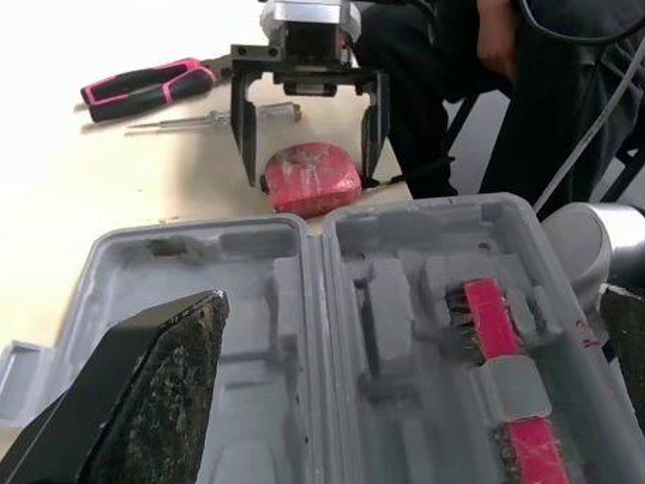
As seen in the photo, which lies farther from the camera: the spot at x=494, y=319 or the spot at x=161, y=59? the spot at x=161, y=59
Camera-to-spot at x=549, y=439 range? 20.2 centimeters
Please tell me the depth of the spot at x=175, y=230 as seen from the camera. 30.9 centimeters
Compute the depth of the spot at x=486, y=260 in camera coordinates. 27.5 centimeters
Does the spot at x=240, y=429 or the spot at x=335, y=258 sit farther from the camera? the spot at x=335, y=258
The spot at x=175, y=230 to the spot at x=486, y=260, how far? 16.8 centimeters
